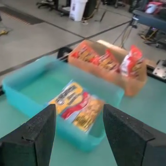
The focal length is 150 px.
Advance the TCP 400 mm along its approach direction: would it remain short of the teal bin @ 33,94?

no

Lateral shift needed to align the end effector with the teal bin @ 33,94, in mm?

left 103

